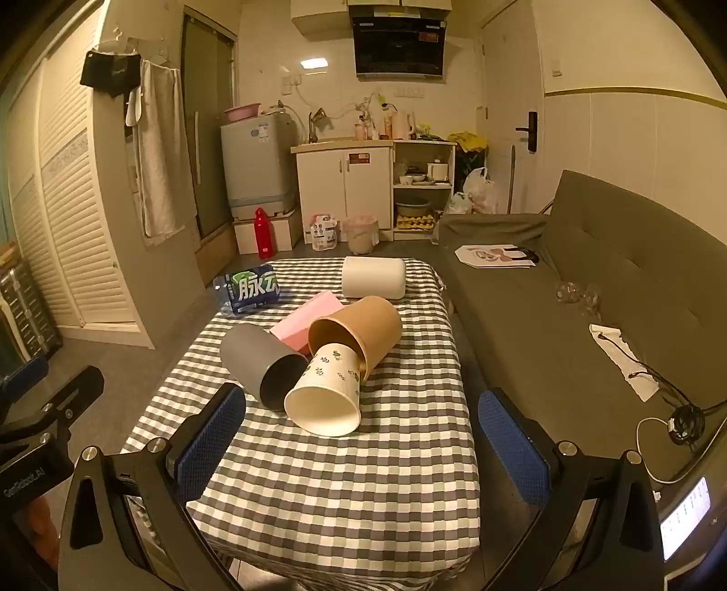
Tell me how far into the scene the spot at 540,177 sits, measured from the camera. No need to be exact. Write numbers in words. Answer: forty-nine inches
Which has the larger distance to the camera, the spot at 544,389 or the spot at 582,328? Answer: the spot at 582,328
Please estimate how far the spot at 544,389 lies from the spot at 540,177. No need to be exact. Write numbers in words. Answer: fifty-two inches
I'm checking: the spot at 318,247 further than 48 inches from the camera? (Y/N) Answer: Y
